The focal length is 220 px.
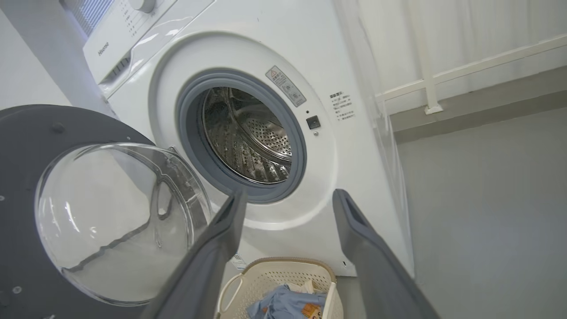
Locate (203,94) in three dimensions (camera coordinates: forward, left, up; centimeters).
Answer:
(47.2, 17.2, 14.1)

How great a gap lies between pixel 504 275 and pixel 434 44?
3.071 ft

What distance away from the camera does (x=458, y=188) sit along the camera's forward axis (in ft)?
2.27

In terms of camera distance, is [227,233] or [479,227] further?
[479,227]

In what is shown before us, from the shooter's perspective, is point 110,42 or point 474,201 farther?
point 474,201

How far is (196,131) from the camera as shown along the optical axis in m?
0.53

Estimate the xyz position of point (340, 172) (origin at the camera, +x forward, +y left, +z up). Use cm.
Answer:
(40.1, -10.6, -2.3)

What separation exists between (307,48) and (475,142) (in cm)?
90.9

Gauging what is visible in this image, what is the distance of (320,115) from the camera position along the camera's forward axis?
0.37m

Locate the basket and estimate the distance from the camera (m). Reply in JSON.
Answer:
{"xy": [283, 270], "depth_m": 0.590}

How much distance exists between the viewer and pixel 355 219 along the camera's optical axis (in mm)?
87

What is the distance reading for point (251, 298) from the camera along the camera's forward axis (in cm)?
58.4

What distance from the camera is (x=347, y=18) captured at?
1.066 feet

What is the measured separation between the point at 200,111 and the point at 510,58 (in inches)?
47.31

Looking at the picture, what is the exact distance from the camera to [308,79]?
1.095ft

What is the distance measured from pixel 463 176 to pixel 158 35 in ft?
3.12

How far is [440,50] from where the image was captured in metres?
0.95
